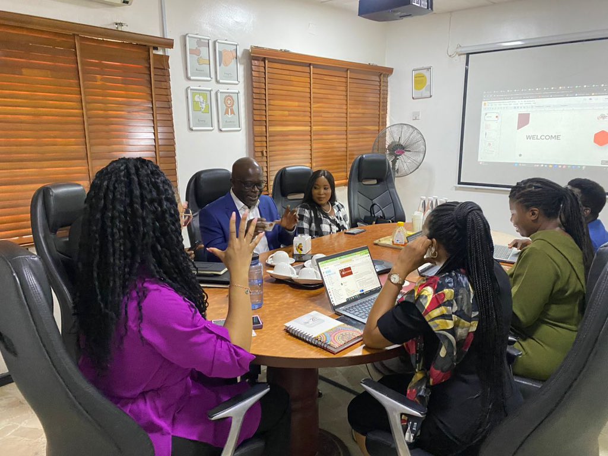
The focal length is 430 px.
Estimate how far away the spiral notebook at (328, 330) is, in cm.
135.0
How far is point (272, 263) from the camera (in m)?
2.036
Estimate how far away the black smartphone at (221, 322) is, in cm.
142.4
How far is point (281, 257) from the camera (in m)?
1.989
